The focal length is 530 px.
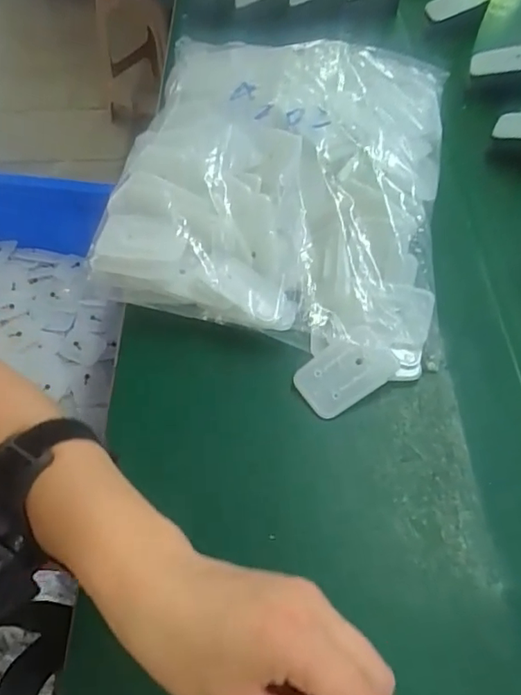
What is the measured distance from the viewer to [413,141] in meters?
0.43

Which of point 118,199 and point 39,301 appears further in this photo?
point 39,301

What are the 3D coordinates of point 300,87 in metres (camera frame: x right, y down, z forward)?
(0.031, -0.208, 0.428)

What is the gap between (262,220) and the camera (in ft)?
1.35

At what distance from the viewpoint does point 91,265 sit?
39.8 cm

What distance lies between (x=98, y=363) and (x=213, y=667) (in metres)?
0.52

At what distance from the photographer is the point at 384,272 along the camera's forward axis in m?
0.39

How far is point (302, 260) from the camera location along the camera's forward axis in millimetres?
402

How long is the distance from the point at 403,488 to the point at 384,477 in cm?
1.3

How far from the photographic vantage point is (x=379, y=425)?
0.37 metres

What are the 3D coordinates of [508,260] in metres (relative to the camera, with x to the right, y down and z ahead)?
(0.211, -0.074, 0.464)

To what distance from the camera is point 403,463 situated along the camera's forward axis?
1.156 feet

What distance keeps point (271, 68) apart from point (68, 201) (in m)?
0.36

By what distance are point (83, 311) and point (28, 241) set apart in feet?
0.48

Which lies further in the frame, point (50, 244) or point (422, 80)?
point (50, 244)

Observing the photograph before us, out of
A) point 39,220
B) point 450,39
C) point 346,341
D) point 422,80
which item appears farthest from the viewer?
point 39,220

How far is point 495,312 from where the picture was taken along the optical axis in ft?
1.37

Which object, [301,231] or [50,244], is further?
[50,244]

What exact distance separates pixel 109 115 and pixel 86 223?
1.13 m

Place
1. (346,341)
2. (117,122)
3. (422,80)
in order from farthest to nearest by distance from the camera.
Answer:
(117,122)
(422,80)
(346,341)

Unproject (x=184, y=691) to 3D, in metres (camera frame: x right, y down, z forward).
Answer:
(-0.030, 0.136, 0.209)

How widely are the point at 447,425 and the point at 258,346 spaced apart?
0.14 meters

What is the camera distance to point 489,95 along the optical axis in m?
0.54
